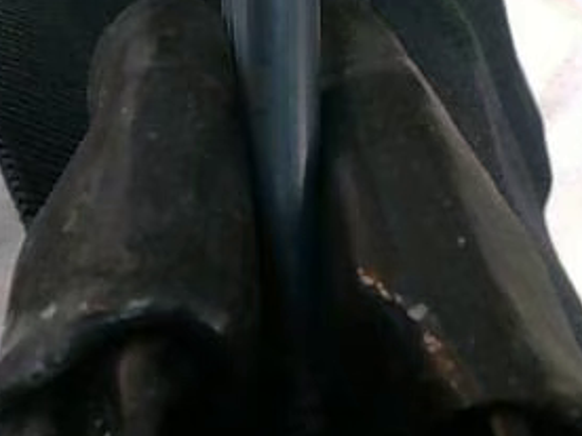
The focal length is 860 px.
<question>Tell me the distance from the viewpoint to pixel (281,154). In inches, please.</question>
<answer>2.7</answer>
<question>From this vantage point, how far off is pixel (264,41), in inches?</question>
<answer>2.7</answer>
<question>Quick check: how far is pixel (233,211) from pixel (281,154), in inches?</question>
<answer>0.3</answer>
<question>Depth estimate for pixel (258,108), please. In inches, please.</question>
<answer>2.7</answer>
